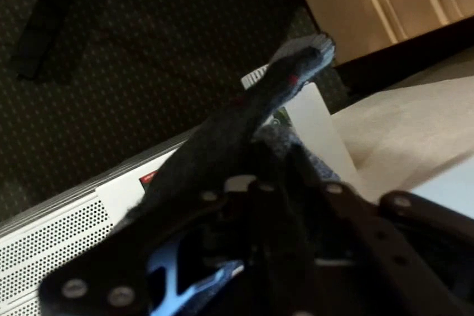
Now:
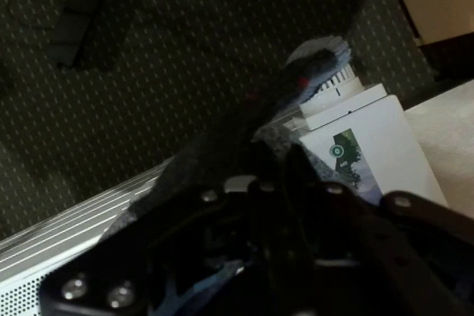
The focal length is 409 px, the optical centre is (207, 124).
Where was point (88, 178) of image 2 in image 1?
[45, 184]
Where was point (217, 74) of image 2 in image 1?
[167, 88]
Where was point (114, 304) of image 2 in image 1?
on the gripper
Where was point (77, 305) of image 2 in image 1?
on the gripper
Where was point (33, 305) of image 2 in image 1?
on the gripper
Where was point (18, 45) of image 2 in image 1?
out of view
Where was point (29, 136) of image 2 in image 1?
out of view
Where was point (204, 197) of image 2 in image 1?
on the gripper
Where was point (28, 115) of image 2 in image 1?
out of view
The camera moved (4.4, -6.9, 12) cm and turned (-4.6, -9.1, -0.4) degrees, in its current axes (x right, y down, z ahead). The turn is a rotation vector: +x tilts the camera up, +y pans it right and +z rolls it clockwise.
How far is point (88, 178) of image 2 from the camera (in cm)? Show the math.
In image 1: (45, 184)
Lens distortion: small
With the camera's turn undone = (45, 184) rotated by (4.6, 9.1, 0.4) degrees = (117, 148)
Parallax in y = 148 - 178 = -30 px
Pixels from centre = 148 - 124 = 24 px
Depth = (focal length · move down - pixels from centre · move ahead) / parallax = (409 · (-6.9) - 24 · 12) / (-30) = (-2822.1 - 288) / (-30) = -3110.1 / (-30) = 103.7 cm
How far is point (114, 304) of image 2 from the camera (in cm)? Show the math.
In image 1: it moves with the camera, so can't triangulate
Estimated depth ≈ 8.5 cm
